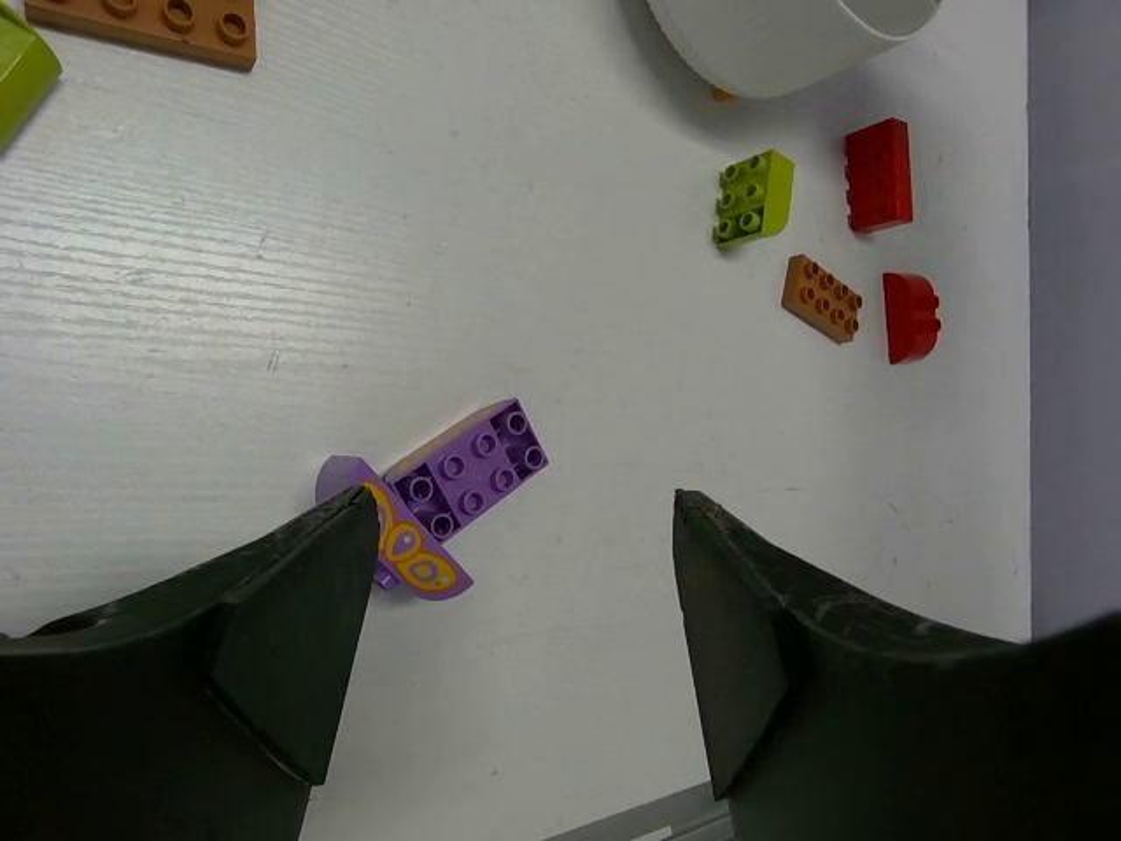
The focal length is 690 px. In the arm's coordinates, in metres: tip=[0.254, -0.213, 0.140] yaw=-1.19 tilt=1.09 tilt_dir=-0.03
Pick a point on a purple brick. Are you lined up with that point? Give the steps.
Purple brick: pixel (473, 465)
Spot straight below the gripper: (321, 492)
Gap right in the picture: about 0.053 m
Gap up in the picture: about 0.010 m
Picture right, in the arm's axes = (cos(yaw), sin(yaw)) = (cos(-1.19), sin(-1.19)) = (0.372, -0.928)
Picture up, in the arm's axes = (-sin(yaw), cos(yaw)) = (0.928, 0.372)
Move = gap right * picture right + gap up * picture up = 0.053 * (0.372, -0.928) + 0.010 * (0.928, 0.372) = (0.029, -0.045) m
Target = tip + move = (0.254, -0.213) + (0.029, -0.045) = (0.283, -0.258) m
Length of the move = sqrt(0.029^2 + (-0.045)^2) = 0.054 m
Lined up (within 0.02 m)? 0.054 >= 0.02, so no
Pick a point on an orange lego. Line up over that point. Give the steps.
Orange lego: pixel (815, 296)
Spot straight below the gripper: (321, 492)
Gap right in the picture: about 0.281 m
Gap up in the picture: about 0.110 m
Picture right, in the arm's axes = (cos(yaw), sin(yaw)) = (cos(-1.19), sin(-1.19)) = (0.372, -0.928)
Picture up, in the arm's axes = (-sin(yaw), cos(yaw)) = (0.928, 0.372)
Move = gap right * picture right + gap up * picture up = 0.281 * (0.372, -0.928) + 0.110 * (0.928, 0.372) = (0.207, -0.220) m
Target = tip + move = (0.254, -0.213) + (0.207, -0.220) = (0.461, -0.433) m
Length of the move = sqrt(0.207^2 + (-0.220)^2) = 0.302 m
Lined up before the move (within 0.02 m)? 0.302 >= 0.02, so no
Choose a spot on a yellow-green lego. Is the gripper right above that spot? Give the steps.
Yellow-green lego: pixel (754, 205)
Spot straight below the gripper: (321, 492)
Gap right in the picture: about 0.210 m
Gap up in the picture: about 0.145 m
Picture right, in the arm's axes = (cos(yaw), sin(yaw)) = (cos(-1.19), sin(-1.19)) = (0.372, -0.928)
Picture up, in the arm's axes = (-sin(yaw), cos(yaw)) = (0.928, 0.372)
Move = gap right * picture right + gap up * picture up = 0.210 * (0.372, -0.928) + 0.145 * (0.928, 0.372) = (0.213, -0.141) m
Target = tip + move = (0.254, -0.213) + (0.213, -0.141) = (0.467, -0.354) m
Length of the move = sqrt(0.213^2 + (-0.141)^2) = 0.255 m
Lined up (within 0.02 m)? 0.255 >= 0.02, so no
